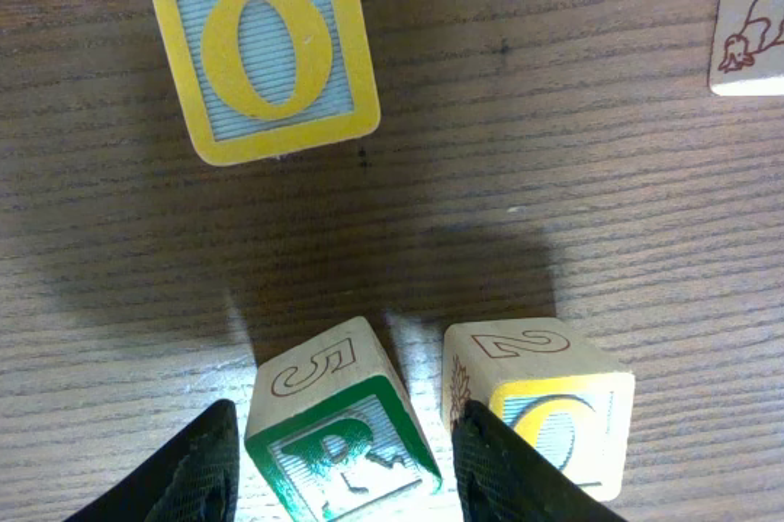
Can you tell me how I should move the hand, sideways, vertically and forward or back, to get to the yellow-faced cube at (521, 364) (inches)? Just the number. Count right and up and forward as positive.
[1.5, 0.4, 0.3]
Need depth of the pale block at (337, 448) from the camera. Give it in inches. Just the number.
3.6
